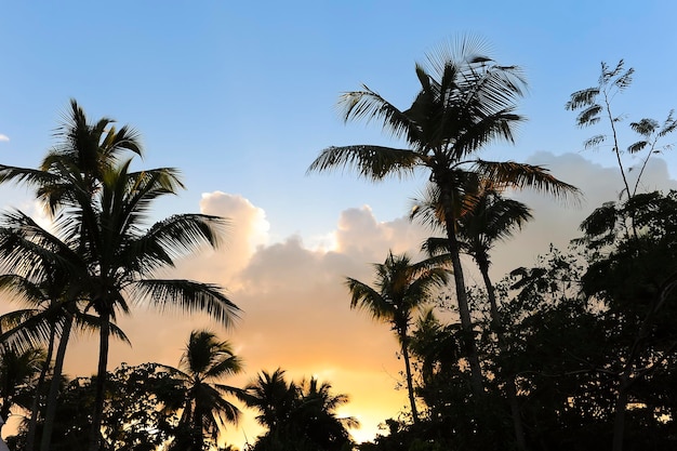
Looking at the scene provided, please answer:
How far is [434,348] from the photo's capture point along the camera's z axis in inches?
541

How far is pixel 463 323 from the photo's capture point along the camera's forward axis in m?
13.0

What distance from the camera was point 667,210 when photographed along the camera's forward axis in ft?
44.0

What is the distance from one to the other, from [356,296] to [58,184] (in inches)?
645

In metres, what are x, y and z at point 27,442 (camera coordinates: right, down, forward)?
(-9.77, 6.83, 17.22)

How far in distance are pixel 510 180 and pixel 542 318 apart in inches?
134

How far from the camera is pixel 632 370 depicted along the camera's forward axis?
10750 millimetres

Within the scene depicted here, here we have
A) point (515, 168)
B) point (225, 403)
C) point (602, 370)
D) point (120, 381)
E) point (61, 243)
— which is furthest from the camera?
point (225, 403)

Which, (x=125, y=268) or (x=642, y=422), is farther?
(x=642, y=422)

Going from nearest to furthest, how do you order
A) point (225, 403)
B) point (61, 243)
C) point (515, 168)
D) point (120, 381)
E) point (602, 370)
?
point (602, 370)
point (61, 243)
point (515, 168)
point (120, 381)
point (225, 403)

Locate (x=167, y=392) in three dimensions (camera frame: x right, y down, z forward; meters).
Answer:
(-6.93, 6.74, 22.17)

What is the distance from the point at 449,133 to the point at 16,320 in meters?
14.2

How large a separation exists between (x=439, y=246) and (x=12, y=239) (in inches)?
509

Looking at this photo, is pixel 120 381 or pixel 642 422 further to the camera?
pixel 120 381

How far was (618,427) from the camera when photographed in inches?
359

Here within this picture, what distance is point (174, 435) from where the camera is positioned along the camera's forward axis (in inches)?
863

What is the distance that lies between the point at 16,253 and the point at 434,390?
11848 millimetres

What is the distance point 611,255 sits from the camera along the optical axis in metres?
14.3

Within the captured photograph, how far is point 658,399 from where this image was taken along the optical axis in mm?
12297

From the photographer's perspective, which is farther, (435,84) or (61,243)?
(435,84)

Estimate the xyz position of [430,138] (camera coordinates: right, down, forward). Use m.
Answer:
(2.34, -2.19, 13.86)

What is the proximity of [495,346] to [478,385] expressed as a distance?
1.04m

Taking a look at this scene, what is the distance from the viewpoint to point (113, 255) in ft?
36.3
